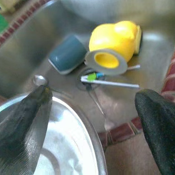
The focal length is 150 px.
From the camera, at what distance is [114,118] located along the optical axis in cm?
30.0

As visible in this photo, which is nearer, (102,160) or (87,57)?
(102,160)

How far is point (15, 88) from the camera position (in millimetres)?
408

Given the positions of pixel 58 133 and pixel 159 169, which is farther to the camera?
pixel 58 133

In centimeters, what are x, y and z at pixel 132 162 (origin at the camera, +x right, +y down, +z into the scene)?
(3.0, 5.1, 10.0)

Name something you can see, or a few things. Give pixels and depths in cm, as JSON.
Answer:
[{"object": "white toothbrush", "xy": [110, 82], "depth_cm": 34.7}]

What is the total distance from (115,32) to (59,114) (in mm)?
230

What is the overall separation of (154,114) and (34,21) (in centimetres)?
45.0

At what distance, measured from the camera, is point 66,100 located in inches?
4.71

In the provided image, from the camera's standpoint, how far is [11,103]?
0.494ft

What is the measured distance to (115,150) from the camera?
0.355 ft

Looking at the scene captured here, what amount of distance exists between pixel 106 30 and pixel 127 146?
0.832 ft

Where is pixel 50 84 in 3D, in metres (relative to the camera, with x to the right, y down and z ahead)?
(-0.110, -0.008, 0.431)

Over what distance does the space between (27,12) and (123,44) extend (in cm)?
31.0

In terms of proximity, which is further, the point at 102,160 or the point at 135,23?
the point at 135,23

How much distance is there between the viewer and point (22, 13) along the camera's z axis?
0.421 m

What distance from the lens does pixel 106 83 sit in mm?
352

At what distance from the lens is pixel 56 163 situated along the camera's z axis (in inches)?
4.96
